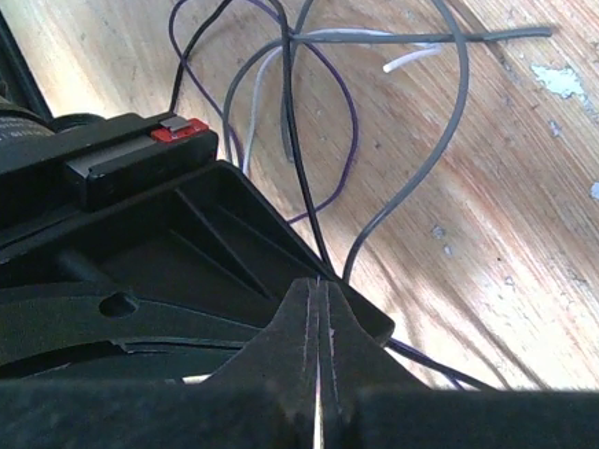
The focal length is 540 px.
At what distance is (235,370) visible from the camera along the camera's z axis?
0.279 ft

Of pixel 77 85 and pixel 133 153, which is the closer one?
pixel 133 153

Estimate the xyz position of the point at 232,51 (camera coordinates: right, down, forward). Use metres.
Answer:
(-0.030, -0.079, 0.250)

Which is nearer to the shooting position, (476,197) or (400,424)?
(400,424)

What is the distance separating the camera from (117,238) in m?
0.155

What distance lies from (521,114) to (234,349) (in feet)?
0.373

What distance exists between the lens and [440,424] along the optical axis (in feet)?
0.104

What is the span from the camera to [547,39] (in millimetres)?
158

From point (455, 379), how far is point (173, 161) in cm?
12.4

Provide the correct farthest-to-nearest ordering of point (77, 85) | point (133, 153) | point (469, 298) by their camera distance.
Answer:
point (77, 85), point (469, 298), point (133, 153)

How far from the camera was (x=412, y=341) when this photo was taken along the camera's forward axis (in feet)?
0.667

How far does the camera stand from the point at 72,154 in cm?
15.2

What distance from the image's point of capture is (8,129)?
170 millimetres

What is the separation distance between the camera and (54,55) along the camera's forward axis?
365 mm

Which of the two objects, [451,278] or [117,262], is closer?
[117,262]

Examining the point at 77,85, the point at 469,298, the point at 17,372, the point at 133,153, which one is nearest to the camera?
the point at 17,372

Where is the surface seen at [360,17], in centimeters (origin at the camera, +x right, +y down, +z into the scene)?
(2.3, -7.8, 20.2)

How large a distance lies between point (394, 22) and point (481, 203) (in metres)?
0.072

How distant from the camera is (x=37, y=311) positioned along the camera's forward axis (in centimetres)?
13.1

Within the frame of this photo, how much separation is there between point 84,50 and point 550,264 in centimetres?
29.8

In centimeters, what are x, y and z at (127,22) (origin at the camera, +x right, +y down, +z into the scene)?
(-9.5, -11.2, 30.4)

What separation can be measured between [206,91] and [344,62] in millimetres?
84
